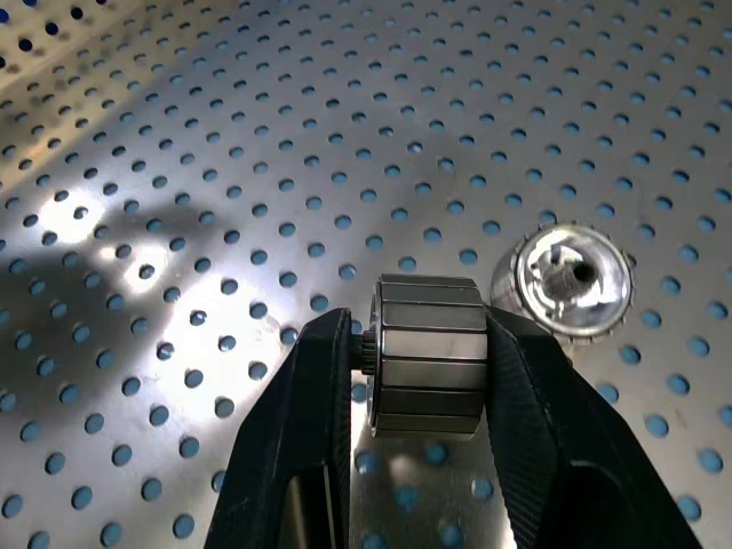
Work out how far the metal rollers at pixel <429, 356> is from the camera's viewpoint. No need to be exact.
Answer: 9cm.
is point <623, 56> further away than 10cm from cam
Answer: Yes.
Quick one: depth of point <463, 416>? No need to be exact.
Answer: 9cm.
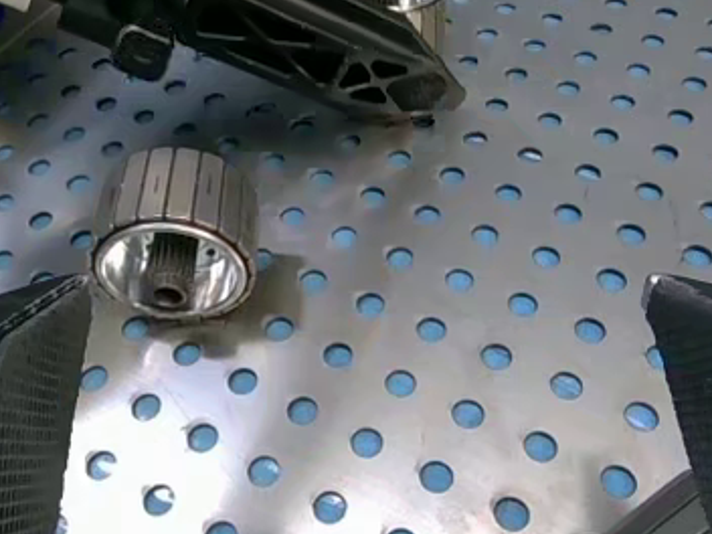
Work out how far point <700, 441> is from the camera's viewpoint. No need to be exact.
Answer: 10cm.
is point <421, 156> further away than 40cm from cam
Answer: No.
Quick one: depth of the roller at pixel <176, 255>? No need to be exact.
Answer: 17cm.
